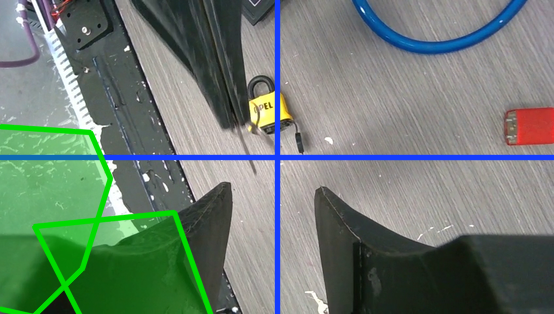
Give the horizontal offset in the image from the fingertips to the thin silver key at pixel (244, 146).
4.0 cm left.

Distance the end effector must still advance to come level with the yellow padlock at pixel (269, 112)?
15.4 cm.

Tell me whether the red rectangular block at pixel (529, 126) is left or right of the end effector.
Right.

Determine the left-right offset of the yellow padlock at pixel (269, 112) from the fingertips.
0.8 cm left.

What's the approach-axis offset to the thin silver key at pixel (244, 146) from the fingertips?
15.2 cm.

